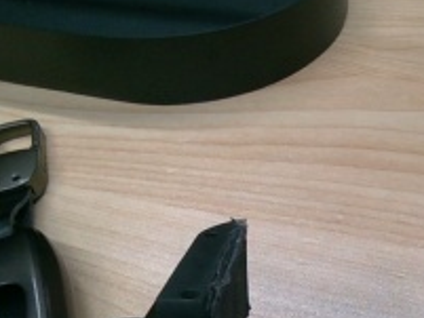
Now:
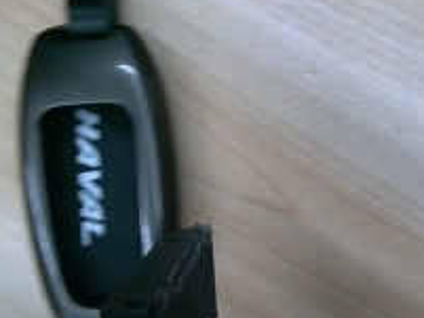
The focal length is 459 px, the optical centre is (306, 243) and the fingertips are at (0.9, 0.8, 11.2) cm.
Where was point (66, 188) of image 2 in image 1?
out of view
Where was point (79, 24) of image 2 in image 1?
out of view
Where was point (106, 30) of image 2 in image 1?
[9, 235]
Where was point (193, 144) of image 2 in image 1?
[90, 314]
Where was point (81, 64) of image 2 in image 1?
out of view
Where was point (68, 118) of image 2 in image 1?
out of view
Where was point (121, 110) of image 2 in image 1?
[14, 289]
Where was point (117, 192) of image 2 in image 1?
out of view
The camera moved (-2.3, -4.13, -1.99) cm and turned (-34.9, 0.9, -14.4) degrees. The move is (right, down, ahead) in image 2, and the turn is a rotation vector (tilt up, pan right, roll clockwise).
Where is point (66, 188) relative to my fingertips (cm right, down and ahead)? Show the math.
Same point in image 1: out of view, so can't triangulate
Depth: about 12.5 cm
Right of the camera = (x - centre x) * depth / focal length = (66 - 306) * 12.5 / 459 = -6.5 cm
Down from the camera = (y - centre y) * depth / focal length = (188 - 243) * 12.5 / 459 = -1.5 cm
Offset = (right, down, depth) - fingertips = (-6.5, -1.5, 12.5) - (0.9, 0.8, 11.2) = (-7.4, -2.3, 1.3) cm
Would closing now pinch that exact spot? no
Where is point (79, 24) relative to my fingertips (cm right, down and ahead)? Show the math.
Same point in image 1: out of view, so can't triangulate
Depth: about 11.9 cm
Right of the camera = (x - centre x) * depth / focal length = (79 - 306) * 11.9 / 459 = -5.9 cm
Down from the camera = (y - centre y) * depth / focal length = (24 - 243) * 11.9 / 459 = -5.7 cm
Offset = (right, down, depth) - fingertips = (-5.9, -5.7, 11.9) - (0.9, 0.8, 11.2) = (-6.8, -6.5, 0.7) cm
Would closing now pinch that exact spot? no
